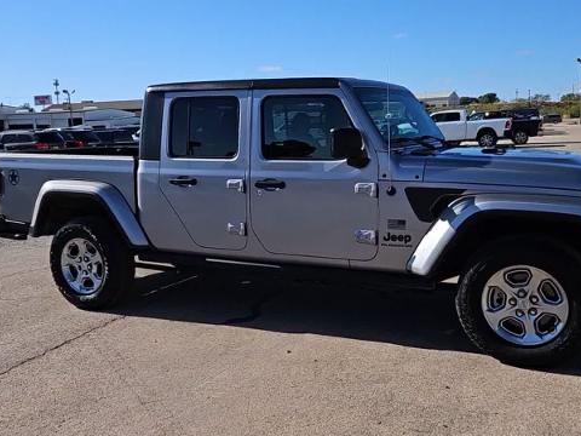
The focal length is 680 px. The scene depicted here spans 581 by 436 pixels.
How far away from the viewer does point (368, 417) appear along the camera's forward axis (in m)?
3.93

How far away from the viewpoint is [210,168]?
5.70m

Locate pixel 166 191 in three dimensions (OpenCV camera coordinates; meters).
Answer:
(-1.06, -0.22, 5.89)

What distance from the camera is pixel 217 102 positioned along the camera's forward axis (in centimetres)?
574

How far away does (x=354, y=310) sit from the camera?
6.10 metres

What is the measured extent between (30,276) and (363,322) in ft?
13.9

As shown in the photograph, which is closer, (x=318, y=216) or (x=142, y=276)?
(x=318, y=216)

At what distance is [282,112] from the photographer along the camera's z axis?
17.8 ft

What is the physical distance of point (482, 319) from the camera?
4.67 metres

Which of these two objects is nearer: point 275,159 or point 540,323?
point 540,323

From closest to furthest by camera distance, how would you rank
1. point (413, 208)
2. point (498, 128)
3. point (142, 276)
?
1. point (413, 208)
2. point (142, 276)
3. point (498, 128)

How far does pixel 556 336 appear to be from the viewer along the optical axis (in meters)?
4.48

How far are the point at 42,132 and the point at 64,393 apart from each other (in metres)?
30.0

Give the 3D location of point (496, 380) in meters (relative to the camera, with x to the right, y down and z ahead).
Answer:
(1.34, 1.06, 4.37)

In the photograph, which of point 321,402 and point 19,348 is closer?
point 321,402

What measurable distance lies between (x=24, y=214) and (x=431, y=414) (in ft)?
15.2

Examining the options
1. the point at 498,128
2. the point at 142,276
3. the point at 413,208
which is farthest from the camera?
the point at 498,128

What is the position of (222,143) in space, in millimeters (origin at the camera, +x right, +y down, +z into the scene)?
(-569, -621, 5704)

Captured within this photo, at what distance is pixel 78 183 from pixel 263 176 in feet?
6.28

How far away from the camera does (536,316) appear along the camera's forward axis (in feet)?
15.1

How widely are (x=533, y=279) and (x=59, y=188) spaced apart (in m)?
4.21

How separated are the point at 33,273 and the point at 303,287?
3389 mm

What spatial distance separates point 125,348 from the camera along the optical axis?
17.4 ft
